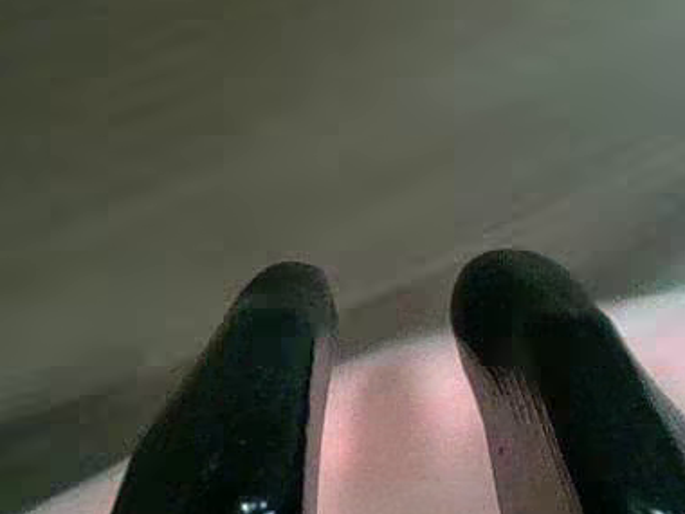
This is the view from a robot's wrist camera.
(1) If I'm looking through this camera, how far away is point (246,460)? I need it in cm. Number only.
Solution: 6.1
(2) What's the depth of point (660,403) in this frame? I need it in cm. Number only.
Solution: 6.8
(3) What's the distance from my viewpoint to point (507,460)? I need it in cm. Number only.
Solution: 8.5
(4) distance camera point (309,372)
I need it in cm. Number only.
Solution: 7.3
(5) Compute the depth of point (516,339) in camera coordinates. I need it in cm. Number only.
Solution: 7.7
(6) Camera-to-point (274,350) range? I need it in cm. Number only.
Solution: 7.2
